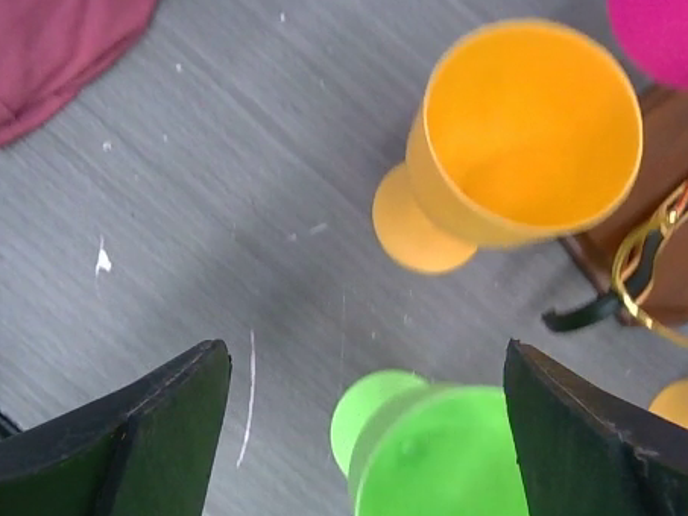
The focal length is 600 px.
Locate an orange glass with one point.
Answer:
(533, 125)

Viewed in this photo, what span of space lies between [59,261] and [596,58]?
0.302 metres

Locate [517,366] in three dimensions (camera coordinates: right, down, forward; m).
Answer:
(0.040, 0.025, 0.136)

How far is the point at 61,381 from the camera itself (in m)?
0.345

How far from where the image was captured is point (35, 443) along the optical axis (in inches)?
3.31

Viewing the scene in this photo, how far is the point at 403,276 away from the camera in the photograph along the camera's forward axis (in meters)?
0.373

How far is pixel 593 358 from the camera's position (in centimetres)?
37.9

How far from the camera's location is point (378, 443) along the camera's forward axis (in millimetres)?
197

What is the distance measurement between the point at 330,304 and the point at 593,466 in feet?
0.928

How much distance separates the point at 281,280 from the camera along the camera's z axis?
1.199 feet

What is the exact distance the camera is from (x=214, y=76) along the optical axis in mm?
378

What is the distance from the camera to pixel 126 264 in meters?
0.358

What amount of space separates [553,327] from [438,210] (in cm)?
12.0

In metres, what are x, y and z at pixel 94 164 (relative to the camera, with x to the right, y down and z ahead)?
(-0.148, -0.055, 0.363)

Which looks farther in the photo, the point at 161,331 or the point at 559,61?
the point at 161,331

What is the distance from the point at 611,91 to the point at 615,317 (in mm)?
198

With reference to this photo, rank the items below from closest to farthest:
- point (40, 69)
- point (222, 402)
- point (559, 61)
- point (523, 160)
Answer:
1. point (222, 402)
2. point (559, 61)
3. point (523, 160)
4. point (40, 69)

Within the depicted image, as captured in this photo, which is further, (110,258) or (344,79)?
(344,79)
